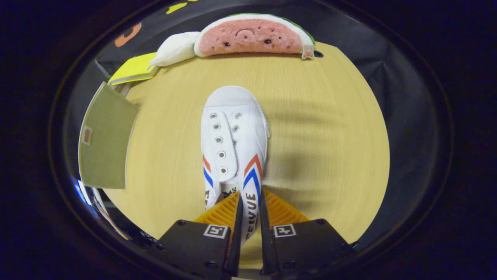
Input: Work out how far the shoe seen at (x=234, y=143) is from the camera's viewpoint.
A) 5.4 inches
B) 11.4 inches
Output: A)
Input: The point at (x=280, y=213) and the point at (x=285, y=169): how much farther off is the second one?
A) 8.4 inches
B) 2.9 inches
C) 5.9 inches
D) 4.1 inches
Output: B)
Input: Please tell me the depth of the point at (x=278, y=104) as seen from the camera.
A) 7.8 inches
B) 16.5 inches
C) 74.3 inches
D) 35.0 inches
Output: A)
